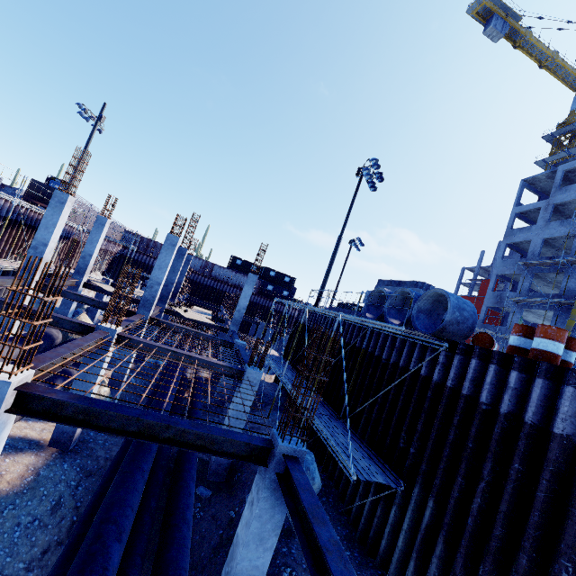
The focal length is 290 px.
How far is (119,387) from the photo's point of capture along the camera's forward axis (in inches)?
539

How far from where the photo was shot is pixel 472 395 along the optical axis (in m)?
7.05

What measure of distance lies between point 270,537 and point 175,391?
8.11 metres

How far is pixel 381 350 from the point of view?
1094cm

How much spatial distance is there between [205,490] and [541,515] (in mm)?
8830

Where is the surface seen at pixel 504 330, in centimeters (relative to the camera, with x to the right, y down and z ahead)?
(2345, 463, 3120)

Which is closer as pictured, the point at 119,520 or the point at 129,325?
the point at 119,520

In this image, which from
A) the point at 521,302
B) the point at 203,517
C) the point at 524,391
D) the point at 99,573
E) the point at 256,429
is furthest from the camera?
the point at 521,302

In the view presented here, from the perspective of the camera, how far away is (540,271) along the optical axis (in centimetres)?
2992

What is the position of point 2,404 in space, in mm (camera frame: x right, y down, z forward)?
(-4271, 1742, 4305)

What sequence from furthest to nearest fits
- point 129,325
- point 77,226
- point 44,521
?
point 77,226 → point 129,325 → point 44,521

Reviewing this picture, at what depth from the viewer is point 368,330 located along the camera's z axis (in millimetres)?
11789

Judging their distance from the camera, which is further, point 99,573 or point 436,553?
point 436,553

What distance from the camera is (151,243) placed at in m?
43.4

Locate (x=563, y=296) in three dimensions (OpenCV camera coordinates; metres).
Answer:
(26.01, 0.81, 27.16)

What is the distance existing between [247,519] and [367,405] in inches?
241

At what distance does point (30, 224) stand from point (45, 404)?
73.5ft

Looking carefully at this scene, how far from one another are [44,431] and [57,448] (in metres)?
1.14

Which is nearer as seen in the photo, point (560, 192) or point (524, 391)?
point (524, 391)

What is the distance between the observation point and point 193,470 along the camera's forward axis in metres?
8.36

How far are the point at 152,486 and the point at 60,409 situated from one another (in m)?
3.81

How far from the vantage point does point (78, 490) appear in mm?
7965

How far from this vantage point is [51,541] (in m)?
6.80
